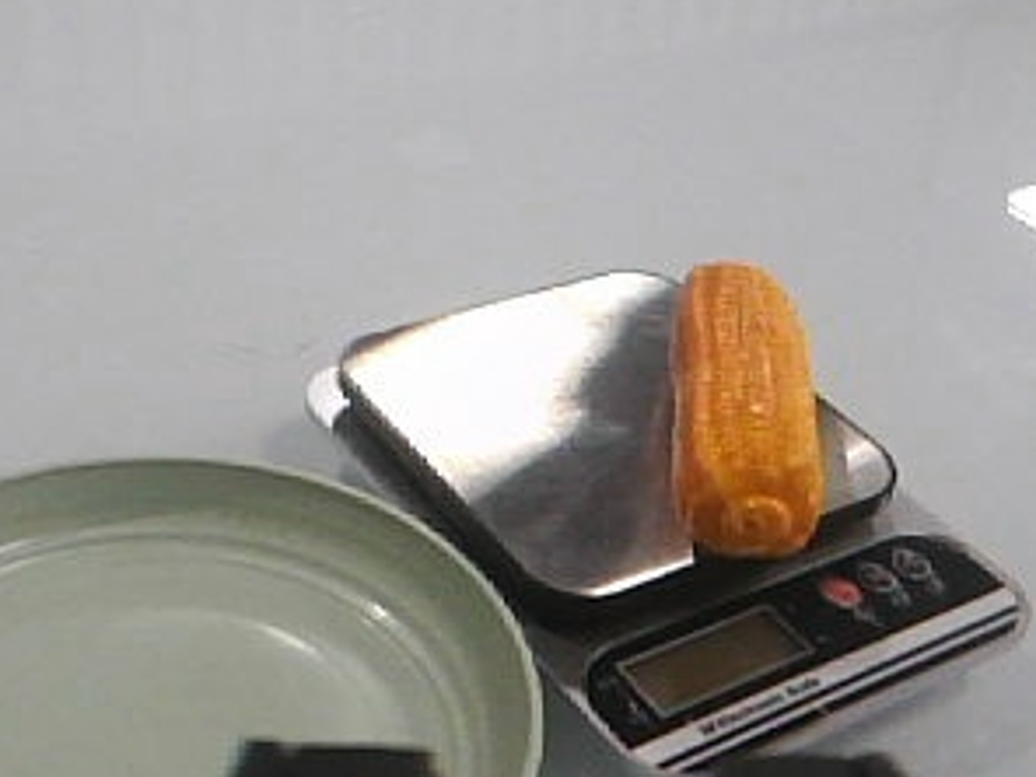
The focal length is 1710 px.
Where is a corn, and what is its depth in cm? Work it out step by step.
Position in the image: (747, 449)
Opposite edges: (673, 409), (813, 409)
Span in pixels = 813 - 673 = 140 px
Real span ≈ 3.9 cm
Depth = focal length × real span / span in pixels = 1710 × 3.9 / 140 = 47.6 cm
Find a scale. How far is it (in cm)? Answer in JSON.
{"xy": [516, 418], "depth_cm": 52.5}
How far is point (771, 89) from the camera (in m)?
0.842
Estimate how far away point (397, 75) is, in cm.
80.6
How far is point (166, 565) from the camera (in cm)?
49.6
